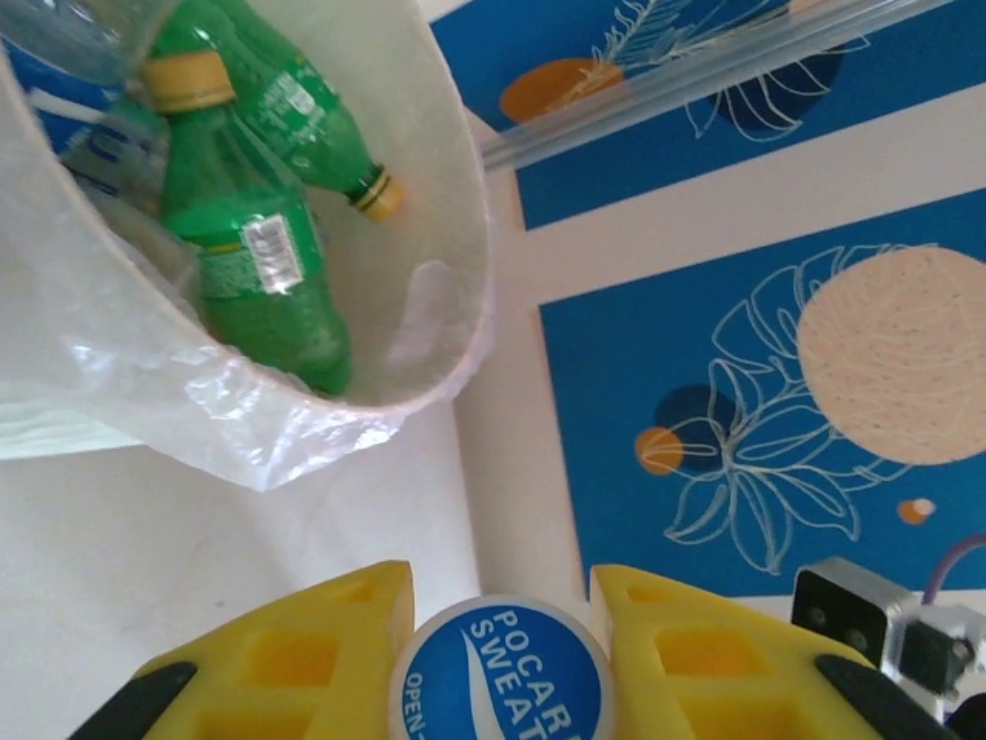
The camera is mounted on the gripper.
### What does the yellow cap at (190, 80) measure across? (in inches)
0.8 in

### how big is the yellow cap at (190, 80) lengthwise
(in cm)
3.0 cm

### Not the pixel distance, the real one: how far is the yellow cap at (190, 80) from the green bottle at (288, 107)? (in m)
0.084 m

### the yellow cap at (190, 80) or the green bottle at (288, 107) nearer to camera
The yellow cap

